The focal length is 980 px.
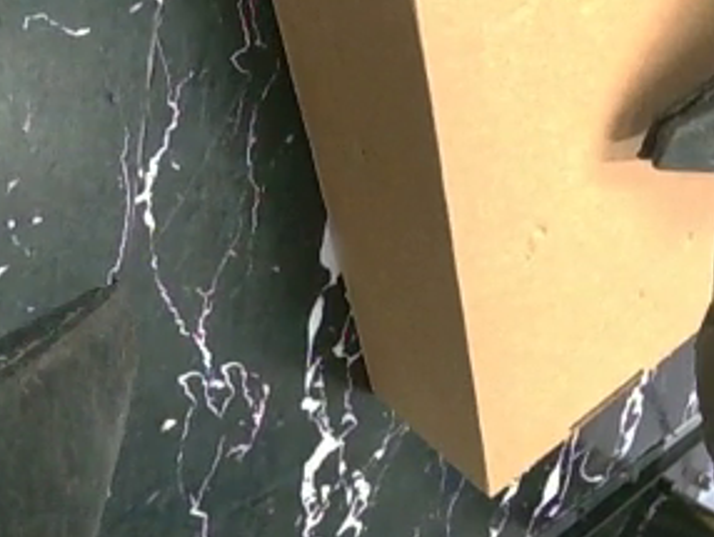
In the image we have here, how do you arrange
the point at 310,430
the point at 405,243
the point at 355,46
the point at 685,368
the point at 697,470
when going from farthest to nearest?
1. the point at 697,470
2. the point at 685,368
3. the point at 310,430
4. the point at 405,243
5. the point at 355,46

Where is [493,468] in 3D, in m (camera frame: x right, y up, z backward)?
(0.035, -0.051, -0.254)

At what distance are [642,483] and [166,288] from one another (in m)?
0.397

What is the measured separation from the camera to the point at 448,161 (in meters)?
0.190

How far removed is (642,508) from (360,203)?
37.4 cm

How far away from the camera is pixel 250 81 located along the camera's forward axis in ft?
0.701

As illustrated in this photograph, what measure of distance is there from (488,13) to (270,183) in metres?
0.074

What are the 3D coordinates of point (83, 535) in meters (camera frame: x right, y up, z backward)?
(-0.036, -0.035, -0.134)

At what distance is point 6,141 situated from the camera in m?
0.176

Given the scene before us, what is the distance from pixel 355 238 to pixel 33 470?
13.5 cm

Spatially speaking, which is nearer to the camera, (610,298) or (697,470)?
(610,298)

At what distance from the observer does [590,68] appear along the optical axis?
20.4 cm

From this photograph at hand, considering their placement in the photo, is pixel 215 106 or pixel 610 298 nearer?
pixel 215 106

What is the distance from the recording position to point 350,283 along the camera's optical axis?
259 millimetres

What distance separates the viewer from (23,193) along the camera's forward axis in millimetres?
183

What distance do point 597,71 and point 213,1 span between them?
3.23 inches

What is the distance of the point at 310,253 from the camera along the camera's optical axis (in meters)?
0.252

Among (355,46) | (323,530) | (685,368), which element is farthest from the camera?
(685,368)

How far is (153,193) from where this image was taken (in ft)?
0.675

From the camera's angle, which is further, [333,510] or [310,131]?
[333,510]

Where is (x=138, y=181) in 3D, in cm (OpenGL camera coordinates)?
(-4.4, 1.8, -20.2)

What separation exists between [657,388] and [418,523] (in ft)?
0.696

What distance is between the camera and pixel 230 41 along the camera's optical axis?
205 millimetres
